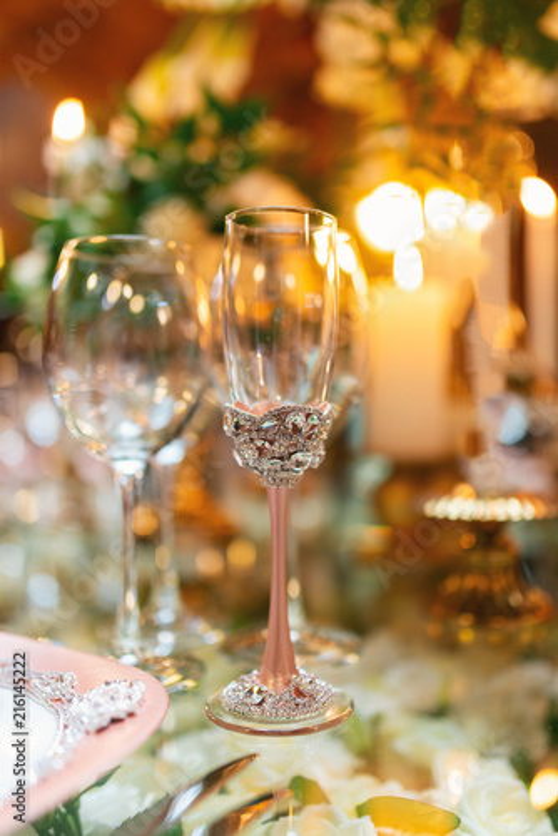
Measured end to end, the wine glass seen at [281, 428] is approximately 240 millimetres.
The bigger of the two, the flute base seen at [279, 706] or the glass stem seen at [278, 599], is the glass stem.
